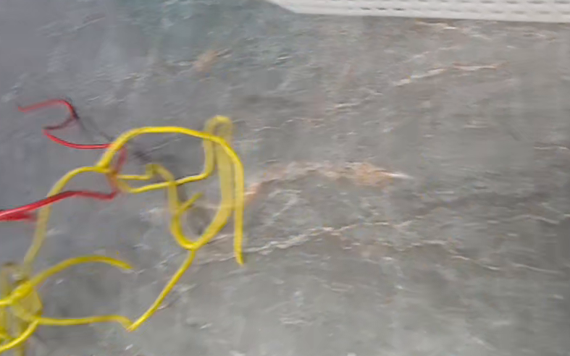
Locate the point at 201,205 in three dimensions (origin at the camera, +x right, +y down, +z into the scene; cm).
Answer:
(-4.8, 1.4, 31.6)

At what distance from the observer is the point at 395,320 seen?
221 millimetres

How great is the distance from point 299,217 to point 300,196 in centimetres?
1.1

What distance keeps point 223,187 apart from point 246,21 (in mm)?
113

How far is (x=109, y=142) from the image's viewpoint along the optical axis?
1.297ft

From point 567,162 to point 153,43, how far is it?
0.32 metres

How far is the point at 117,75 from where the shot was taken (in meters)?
0.42

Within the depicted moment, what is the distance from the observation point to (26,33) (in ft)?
1.81

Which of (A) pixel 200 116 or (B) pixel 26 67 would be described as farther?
(B) pixel 26 67

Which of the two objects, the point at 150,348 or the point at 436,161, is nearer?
the point at 436,161

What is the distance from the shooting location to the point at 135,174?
0.36m

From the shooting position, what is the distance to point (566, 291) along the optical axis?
0.594 feet

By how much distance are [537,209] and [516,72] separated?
6.2 centimetres

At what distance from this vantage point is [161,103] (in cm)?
37.1

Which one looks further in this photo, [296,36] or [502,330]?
[296,36]

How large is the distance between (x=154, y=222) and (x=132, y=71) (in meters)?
0.13

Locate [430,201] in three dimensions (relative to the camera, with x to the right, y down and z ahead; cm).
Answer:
(7.0, 1.0, 22.4)

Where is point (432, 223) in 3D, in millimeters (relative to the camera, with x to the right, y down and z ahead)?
(69, 19, 221)

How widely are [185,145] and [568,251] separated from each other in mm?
243

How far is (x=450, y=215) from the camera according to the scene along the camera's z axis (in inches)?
8.53

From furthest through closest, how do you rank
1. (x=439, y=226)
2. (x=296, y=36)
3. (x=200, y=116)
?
(x=200, y=116) → (x=296, y=36) → (x=439, y=226)

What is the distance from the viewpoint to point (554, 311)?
0.598 ft

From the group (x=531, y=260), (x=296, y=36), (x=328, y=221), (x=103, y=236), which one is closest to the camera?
(x=531, y=260)
